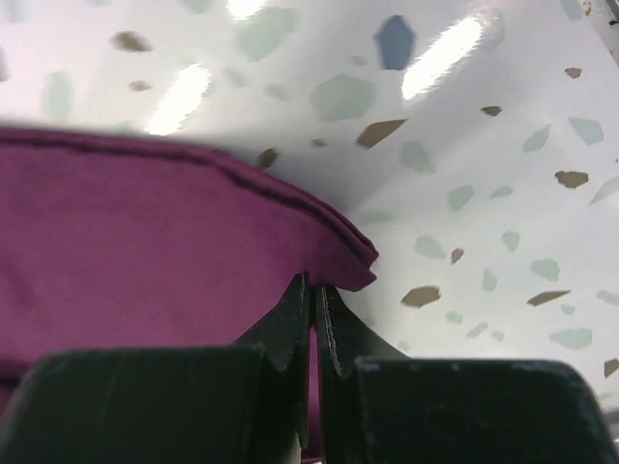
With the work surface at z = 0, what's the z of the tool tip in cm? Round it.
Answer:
I'd estimate 3 cm.
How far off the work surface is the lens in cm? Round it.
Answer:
The camera is at 13 cm.
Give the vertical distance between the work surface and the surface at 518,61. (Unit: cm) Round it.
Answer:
Its height is 0 cm.
